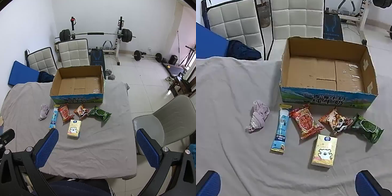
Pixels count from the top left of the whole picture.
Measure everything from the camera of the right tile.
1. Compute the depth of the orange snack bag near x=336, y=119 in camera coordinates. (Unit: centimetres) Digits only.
53.8
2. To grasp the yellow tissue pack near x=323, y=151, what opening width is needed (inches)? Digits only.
2.6
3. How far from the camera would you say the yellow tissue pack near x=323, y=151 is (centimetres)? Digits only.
47.9
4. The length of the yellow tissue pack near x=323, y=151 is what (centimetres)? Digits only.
9.7
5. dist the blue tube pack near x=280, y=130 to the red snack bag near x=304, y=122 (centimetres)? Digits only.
8.3
